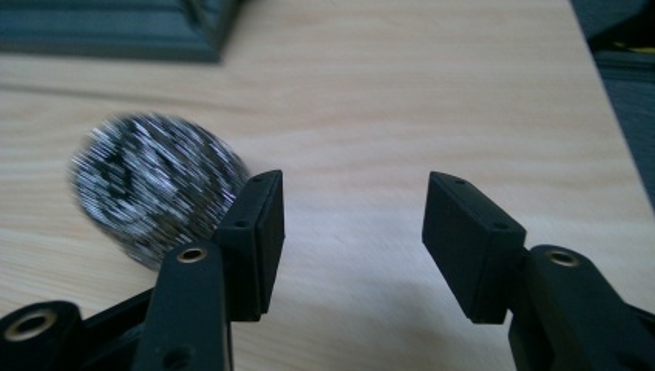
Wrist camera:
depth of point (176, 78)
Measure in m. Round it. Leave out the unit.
0.22
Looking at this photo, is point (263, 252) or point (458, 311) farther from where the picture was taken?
point (458, 311)
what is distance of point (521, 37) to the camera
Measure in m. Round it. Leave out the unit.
0.20
